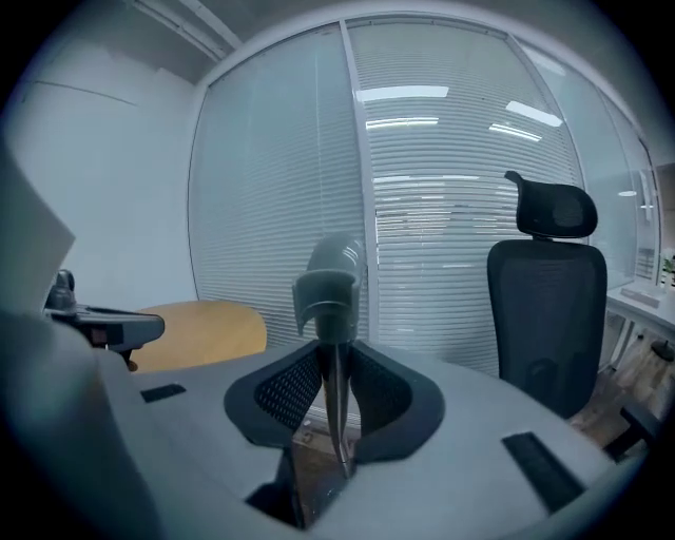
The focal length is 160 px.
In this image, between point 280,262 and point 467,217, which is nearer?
point 467,217

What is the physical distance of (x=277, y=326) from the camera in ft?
2.121

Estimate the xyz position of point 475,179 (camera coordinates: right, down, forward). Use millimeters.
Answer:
(436, -277, 379)

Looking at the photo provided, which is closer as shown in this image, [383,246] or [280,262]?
[383,246]

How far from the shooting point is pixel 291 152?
1.711 ft

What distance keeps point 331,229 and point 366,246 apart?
0.424 feet

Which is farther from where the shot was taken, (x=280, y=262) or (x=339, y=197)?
(x=280, y=262)

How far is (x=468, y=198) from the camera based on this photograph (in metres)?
0.396

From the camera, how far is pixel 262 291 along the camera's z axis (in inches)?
25.21

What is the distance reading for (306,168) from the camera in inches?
20.34

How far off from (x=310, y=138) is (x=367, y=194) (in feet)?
1.036

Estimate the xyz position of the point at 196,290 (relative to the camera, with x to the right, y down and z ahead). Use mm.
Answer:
(-891, 153, 798)

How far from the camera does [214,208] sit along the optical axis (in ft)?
2.173

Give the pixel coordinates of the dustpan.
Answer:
(330, 282)

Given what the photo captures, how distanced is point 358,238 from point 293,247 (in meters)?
0.238

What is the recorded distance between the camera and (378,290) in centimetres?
51.2

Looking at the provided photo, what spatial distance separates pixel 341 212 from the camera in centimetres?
50.9

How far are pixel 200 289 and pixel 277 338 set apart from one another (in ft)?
1.976
